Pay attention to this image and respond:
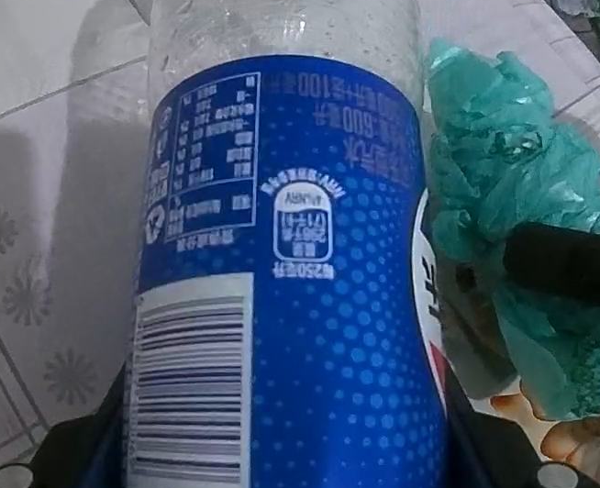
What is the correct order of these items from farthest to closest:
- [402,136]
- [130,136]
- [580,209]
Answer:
[130,136] → [580,209] → [402,136]

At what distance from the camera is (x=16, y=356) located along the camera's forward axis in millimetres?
136

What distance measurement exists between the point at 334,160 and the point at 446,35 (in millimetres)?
191

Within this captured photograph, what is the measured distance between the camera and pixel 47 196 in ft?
0.519

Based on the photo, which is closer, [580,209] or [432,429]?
[432,429]

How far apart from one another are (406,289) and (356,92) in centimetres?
3.5

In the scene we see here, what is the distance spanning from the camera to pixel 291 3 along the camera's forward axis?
102 mm

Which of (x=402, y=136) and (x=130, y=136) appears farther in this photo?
(x=130, y=136)

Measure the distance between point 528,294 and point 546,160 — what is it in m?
0.038

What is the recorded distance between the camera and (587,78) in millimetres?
278

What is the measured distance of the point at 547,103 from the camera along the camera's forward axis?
0.154 metres

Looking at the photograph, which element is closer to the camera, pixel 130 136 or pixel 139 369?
pixel 139 369

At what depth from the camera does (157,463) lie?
7.8 centimetres

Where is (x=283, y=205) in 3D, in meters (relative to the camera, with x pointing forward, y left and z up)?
(0.086, 0.002, 0.006)

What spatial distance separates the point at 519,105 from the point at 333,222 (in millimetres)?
94

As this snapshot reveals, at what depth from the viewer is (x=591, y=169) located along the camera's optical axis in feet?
0.484

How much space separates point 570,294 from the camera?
5.21 inches

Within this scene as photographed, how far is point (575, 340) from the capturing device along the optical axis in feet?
0.447

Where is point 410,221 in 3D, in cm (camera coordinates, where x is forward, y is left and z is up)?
(9.5, -1.9, 0.4)

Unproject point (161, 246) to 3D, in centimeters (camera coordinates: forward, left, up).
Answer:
(9.1, 2.3, 0.0)

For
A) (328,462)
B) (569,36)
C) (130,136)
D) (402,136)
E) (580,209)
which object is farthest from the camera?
(569,36)

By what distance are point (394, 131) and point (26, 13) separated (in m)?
0.164

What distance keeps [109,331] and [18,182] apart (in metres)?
0.056
